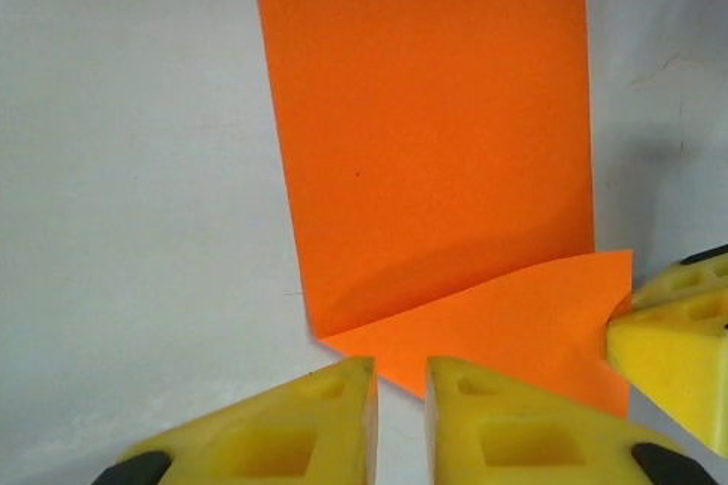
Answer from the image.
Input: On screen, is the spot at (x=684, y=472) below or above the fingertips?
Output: Below
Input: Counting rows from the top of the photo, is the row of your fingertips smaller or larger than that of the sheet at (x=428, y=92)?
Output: Larger
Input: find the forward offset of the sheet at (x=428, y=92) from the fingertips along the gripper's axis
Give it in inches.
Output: 2.9 inches
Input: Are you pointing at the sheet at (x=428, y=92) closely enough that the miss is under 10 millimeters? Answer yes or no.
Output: No
